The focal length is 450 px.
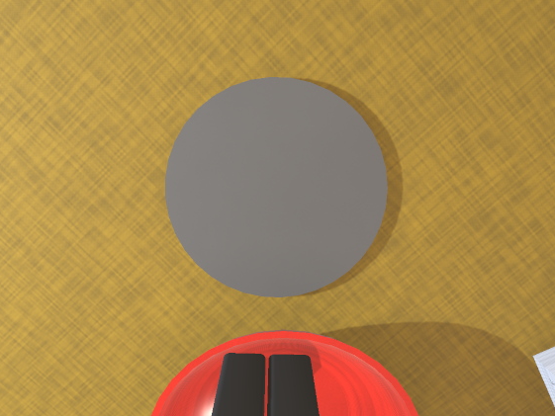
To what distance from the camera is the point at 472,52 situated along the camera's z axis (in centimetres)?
19.8

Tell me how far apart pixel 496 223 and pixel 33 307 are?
230 mm

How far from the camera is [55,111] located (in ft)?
0.669

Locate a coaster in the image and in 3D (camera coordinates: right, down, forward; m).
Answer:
[276,187], at (0.000, -0.009, 0.206)

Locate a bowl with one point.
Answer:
(343,391)

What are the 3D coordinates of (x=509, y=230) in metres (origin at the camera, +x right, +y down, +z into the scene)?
(0.110, 0.011, 0.213)

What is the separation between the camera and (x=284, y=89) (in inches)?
7.78

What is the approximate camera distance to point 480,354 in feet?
0.737

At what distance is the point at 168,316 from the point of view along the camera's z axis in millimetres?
222

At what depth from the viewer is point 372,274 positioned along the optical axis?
21.7 cm

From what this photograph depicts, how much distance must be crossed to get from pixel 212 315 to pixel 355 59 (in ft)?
0.454

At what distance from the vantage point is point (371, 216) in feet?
0.682

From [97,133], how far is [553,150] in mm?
208

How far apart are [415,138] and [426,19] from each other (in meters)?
0.051

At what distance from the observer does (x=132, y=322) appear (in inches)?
8.78

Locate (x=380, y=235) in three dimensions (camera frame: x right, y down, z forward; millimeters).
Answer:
(49, 13, 214)
